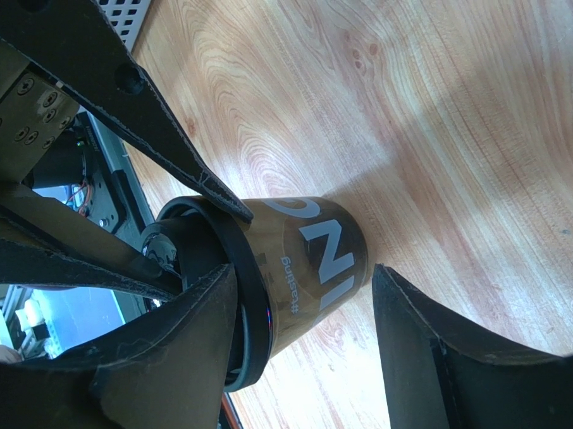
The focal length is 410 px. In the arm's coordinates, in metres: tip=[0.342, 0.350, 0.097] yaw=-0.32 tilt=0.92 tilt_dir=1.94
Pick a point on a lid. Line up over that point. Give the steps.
Lid: pixel (255, 294)
Where the gripper would land: (410, 231)
Gap right in the image ≈ -0.012 m
Gap up in the image ≈ -0.007 m
Image right, in the arm's axes = (cos(yaw), sin(yaw)) = (cos(-0.32), sin(-0.32)) = (0.949, -0.315)
Image up, in the arm's axes = (-sin(yaw), cos(yaw)) = (0.315, 0.949)
Move = gap right × image right + gap up × image up = -0.012 × (0.949, -0.315) + (-0.007) × (0.315, 0.949) = (-0.014, -0.003) m
Target = tip + move = (0.342, 0.350) + (-0.014, -0.003) = (0.328, 0.347) m
Length of the move = √((-0.014)² + (-0.003)²) = 0.014 m
Lined up before the move (within 0.02 m)? 0.014 < 0.02, so yes
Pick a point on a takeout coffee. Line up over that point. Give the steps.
Takeout coffee: pixel (324, 256)
Where the gripper would land: (410, 231)
Gap right in the image ≈ -0.020 m
Gap up in the image ≈ -0.007 m
Image right, in the arm's axes = (cos(yaw), sin(yaw)) = (cos(-0.32), sin(-0.32)) = (0.949, -0.315)
Image up, in the arm's axes = (-sin(yaw), cos(yaw)) = (0.315, 0.949)
Move = gap right × image right + gap up × image up = -0.020 × (0.949, -0.315) + (-0.007) × (0.315, 0.949) = (-0.021, 0.000) m
Target = tip + move = (0.342, 0.350) + (-0.021, 0.000) = (0.321, 0.350) m
Length of the move = √((-0.021)² + 0.000²) = 0.021 m
Lined up before the move (within 0.02 m)? 0.021 ≥ 0.02, so no
